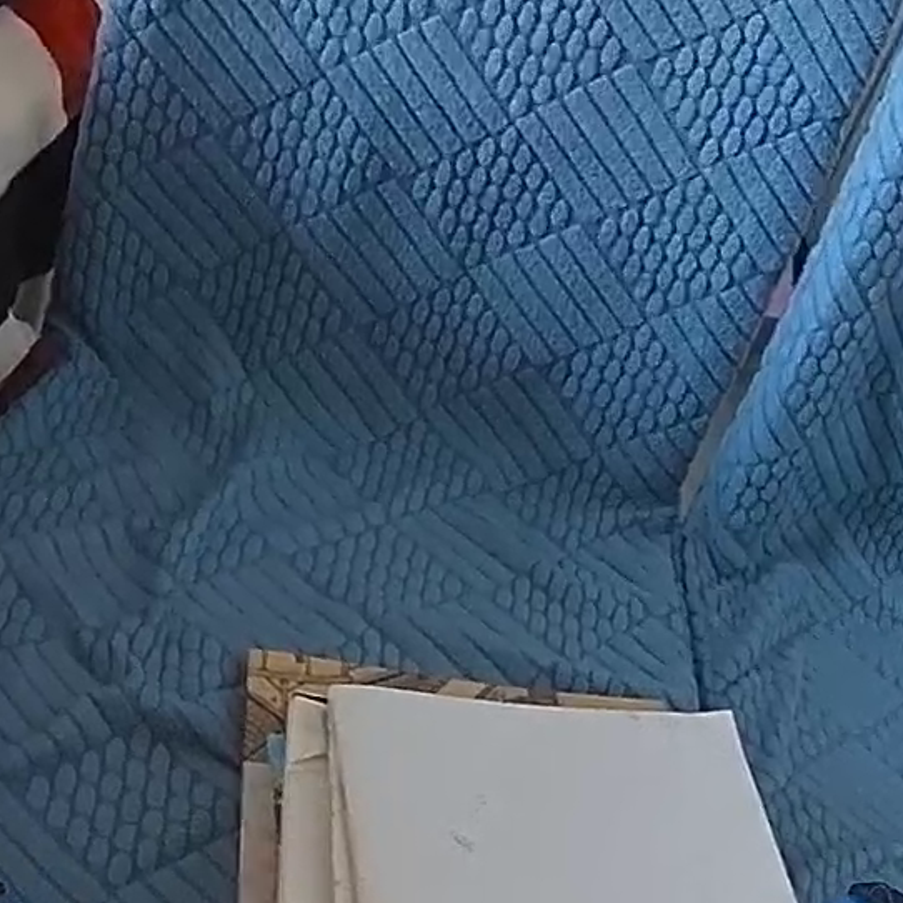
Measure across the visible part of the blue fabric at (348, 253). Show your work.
Actual size ≈ 34.7 cm
Edge pixels: (79, 165), (728, 379)
Apparent size = √((728 − 79)² + (379 − 165)²) = 683 px
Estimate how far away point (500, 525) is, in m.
0.634
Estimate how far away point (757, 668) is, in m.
0.614
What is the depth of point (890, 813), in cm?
56.9
